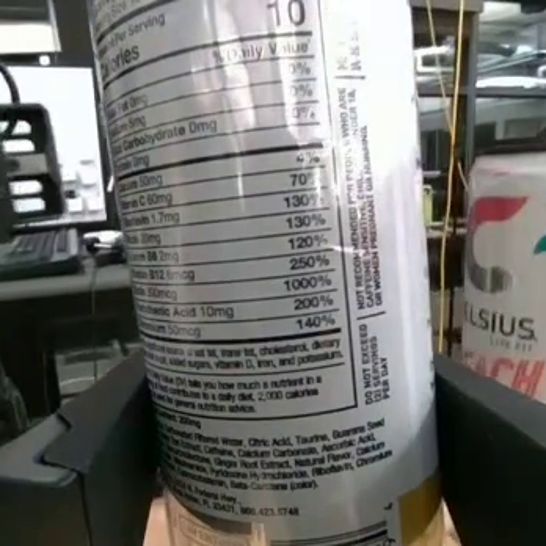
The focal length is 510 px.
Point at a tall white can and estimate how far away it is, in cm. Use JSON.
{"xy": [269, 269], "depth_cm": 6.9}
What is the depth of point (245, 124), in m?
0.067
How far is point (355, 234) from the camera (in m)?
0.070
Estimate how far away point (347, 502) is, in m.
0.074
